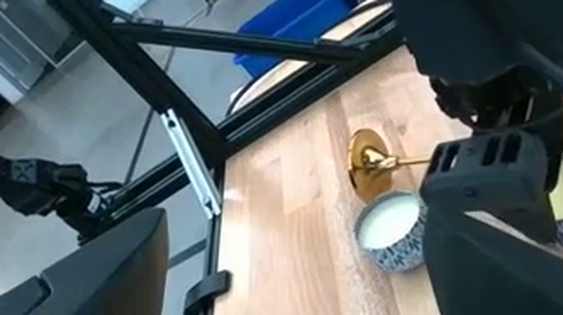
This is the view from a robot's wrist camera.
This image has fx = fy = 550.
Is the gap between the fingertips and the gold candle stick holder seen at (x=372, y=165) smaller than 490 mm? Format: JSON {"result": true}
